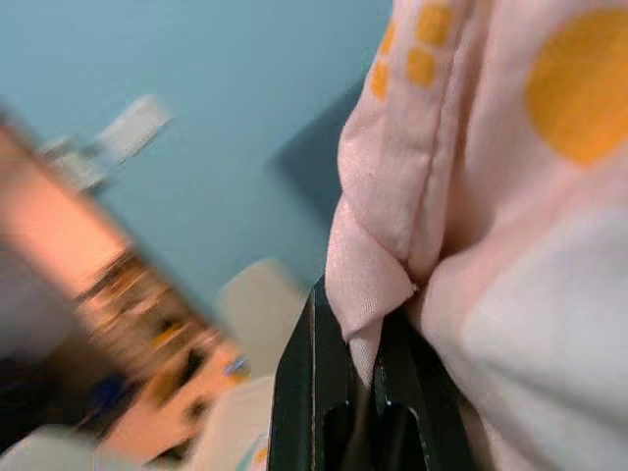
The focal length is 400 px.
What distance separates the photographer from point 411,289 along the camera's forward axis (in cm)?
7.0

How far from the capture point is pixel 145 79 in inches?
31.64

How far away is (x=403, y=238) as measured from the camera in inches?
2.59

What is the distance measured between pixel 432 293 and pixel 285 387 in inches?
1.21

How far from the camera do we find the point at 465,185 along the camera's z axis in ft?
0.21

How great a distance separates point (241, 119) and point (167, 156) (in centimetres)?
18.4

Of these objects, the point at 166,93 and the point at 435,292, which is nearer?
the point at 435,292

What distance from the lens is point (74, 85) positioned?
32.37 inches

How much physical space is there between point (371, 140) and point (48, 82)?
3.251ft

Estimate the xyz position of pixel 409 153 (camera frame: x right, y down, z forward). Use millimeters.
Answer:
(15, -12, 62)

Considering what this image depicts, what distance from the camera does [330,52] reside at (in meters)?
0.78

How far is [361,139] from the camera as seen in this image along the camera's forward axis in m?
0.07

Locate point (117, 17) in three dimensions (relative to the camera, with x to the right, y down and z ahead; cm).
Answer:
(-38.5, -41.7, 77.3)

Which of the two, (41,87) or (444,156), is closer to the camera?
(444,156)

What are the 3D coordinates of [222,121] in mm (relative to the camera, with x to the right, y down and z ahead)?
(-190, -226, 819)

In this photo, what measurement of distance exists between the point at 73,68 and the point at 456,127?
96.4 centimetres

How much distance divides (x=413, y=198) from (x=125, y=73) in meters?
0.90

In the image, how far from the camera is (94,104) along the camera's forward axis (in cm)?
83.1

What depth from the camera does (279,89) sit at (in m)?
0.80

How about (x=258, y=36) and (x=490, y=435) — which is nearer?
(x=490, y=435)

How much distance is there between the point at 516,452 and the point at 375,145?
0.06 metres
